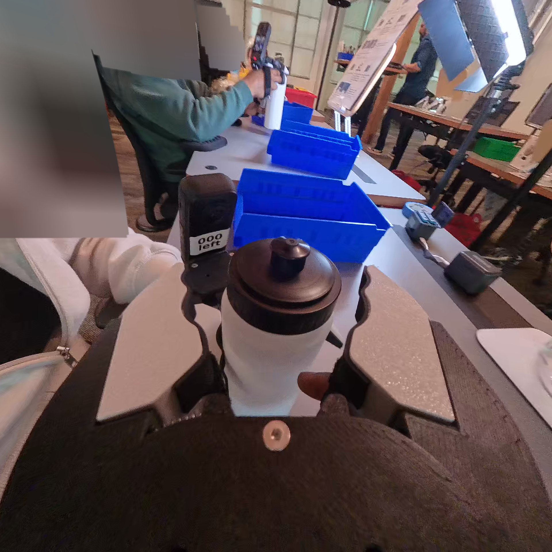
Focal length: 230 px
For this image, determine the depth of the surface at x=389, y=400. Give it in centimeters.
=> Its depth is about 6.1 centimeters.
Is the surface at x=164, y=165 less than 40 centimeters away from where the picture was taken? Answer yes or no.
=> No
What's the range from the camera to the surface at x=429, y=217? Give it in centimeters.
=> Depth: 60.6 centimeters.
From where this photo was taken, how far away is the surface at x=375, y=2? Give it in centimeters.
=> About 491.3 centimeters from the camera.
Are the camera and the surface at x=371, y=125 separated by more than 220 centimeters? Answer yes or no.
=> Yes
